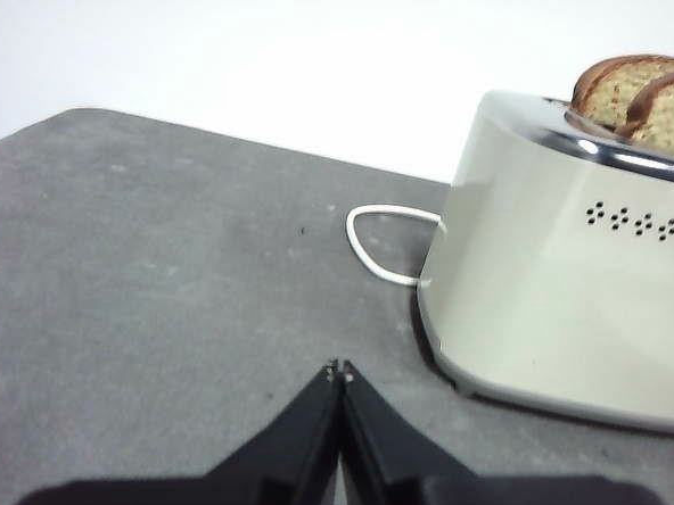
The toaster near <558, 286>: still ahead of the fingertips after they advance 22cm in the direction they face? No
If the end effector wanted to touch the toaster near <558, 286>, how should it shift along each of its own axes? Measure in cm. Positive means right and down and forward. (12.6, 3.9, 16.1)
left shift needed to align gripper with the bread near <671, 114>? No
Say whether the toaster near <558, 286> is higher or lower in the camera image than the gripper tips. Higher
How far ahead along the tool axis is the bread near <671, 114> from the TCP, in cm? 24.6
